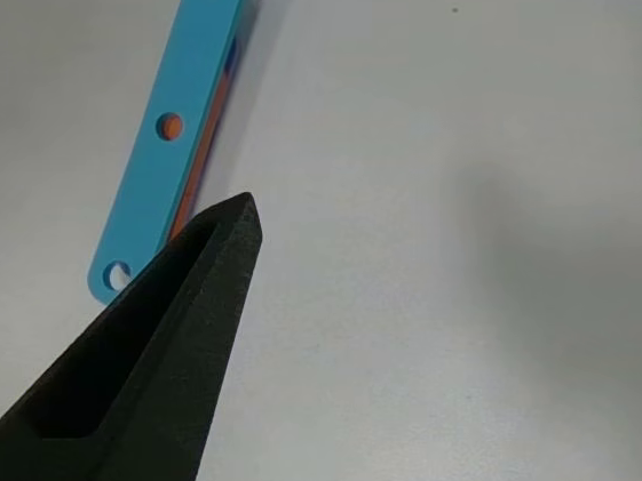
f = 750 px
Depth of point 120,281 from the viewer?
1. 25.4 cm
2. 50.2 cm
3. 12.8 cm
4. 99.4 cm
1
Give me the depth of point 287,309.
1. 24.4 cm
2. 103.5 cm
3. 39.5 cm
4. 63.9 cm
1
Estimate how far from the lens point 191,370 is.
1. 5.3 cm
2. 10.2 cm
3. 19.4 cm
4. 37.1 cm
2
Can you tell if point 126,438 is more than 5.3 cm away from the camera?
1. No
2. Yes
2
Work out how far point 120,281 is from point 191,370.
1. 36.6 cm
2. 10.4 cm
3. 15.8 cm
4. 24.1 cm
3
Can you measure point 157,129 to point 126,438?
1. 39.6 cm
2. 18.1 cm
2
